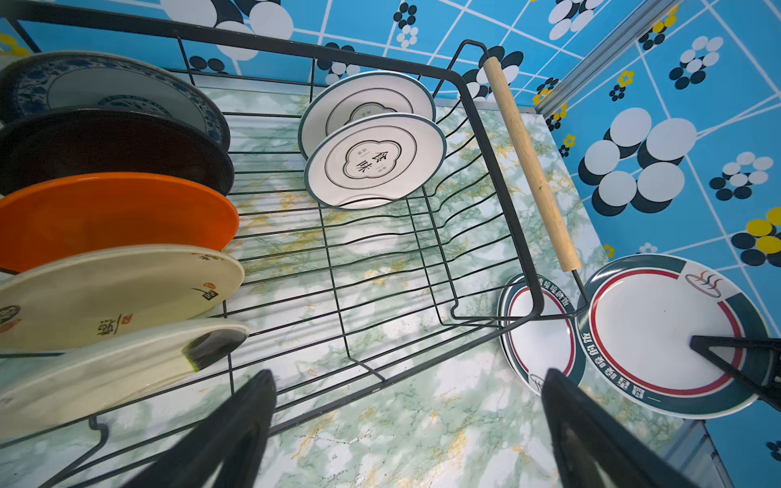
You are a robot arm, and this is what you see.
What is the projected distance from the fingertips to the orange plate at <101, 197> along the approach direction? In centimetres, please. No need to be exact.
=> approx. 13 centimetres
Shift the hand to face the blue-patterned plate at <107, 72>: how much over and up or down? In centimetres, please. No need to be exact.
=> left: 24 centimetres, up: 9 centimetres
need the TCP aimed at the orange plate at <101, 197>, camera frame up or down?
=> up
